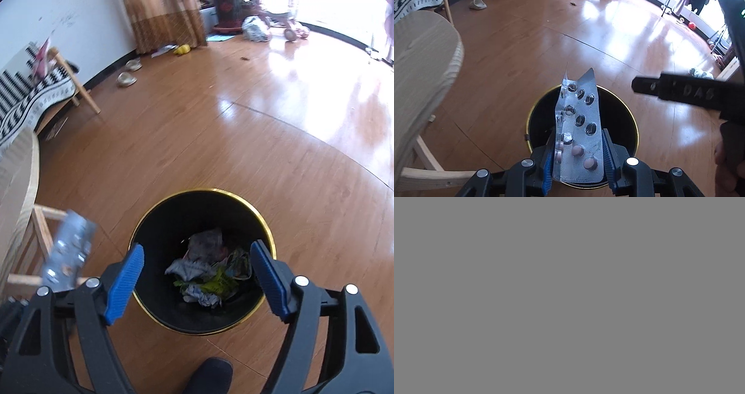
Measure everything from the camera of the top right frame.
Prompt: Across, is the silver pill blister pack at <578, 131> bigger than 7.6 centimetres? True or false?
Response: false

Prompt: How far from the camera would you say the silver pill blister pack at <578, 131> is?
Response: 9.9 centimetres

